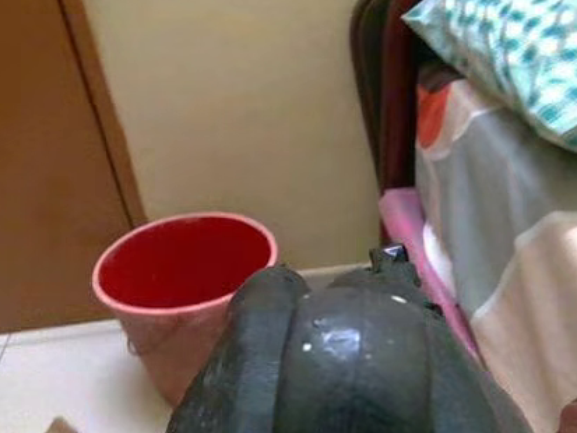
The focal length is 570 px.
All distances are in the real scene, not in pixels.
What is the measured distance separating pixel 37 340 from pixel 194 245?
17.89 inches

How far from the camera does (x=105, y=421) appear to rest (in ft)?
3.36

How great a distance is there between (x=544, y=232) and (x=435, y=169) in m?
0.28

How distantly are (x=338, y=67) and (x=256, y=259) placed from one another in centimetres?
35.1

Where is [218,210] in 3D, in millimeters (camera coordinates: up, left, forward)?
(12, 133, 1110)

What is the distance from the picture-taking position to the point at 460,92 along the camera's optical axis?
2.307 feet

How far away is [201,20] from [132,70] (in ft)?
0.47

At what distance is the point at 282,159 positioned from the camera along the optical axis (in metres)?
1.05

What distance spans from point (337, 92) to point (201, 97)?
230 millimetres

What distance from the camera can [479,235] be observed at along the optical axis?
0.64 m

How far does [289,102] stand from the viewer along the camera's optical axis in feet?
3.27

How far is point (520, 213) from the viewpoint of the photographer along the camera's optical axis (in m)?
0.55

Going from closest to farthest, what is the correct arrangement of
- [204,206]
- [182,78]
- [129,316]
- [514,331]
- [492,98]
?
[514,331] < [492,98] < [129,316] < [182,78] < [204,206]

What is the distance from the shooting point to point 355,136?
103.6 centimetres

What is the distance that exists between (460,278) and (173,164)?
22.95 inches

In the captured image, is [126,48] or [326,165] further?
[326,165]

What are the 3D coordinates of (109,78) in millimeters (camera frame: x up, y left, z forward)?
(227, 295, 968)

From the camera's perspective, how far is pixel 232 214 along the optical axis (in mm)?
1020

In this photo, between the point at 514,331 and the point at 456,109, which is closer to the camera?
the point at 514,331

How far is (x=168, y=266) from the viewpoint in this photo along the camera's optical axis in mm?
1064

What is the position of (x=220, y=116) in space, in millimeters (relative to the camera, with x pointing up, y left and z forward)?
(172, 117, 1008)

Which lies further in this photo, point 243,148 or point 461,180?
point 243,148

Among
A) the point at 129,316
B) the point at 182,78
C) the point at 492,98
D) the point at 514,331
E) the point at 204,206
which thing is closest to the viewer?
the point at 514,331
